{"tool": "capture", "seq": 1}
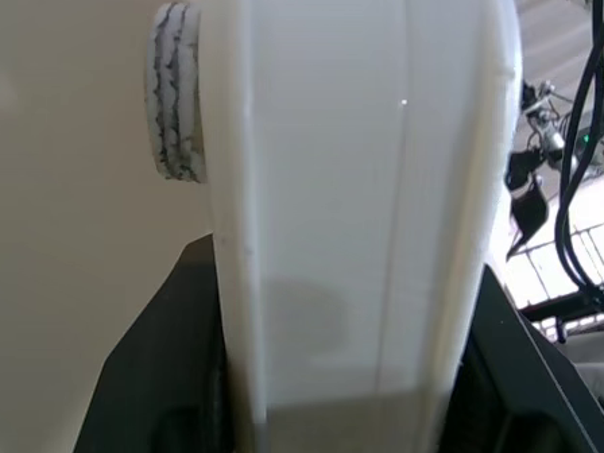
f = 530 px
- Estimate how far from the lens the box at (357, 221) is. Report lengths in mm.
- around 58 millimeters
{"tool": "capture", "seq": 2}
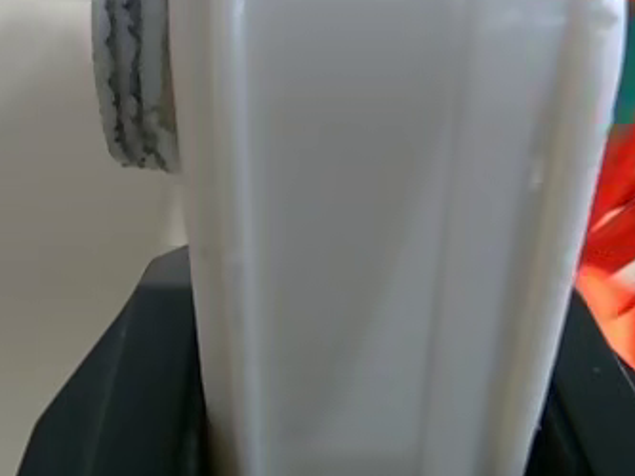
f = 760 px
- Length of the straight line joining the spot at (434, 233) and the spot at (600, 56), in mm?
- around 18 millimeters
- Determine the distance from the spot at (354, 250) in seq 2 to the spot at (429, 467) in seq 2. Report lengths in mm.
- around 19 millimeters
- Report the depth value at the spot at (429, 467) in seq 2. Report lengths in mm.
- around 61 millimeters
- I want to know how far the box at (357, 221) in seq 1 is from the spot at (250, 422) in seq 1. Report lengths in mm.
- around 28 millimeters
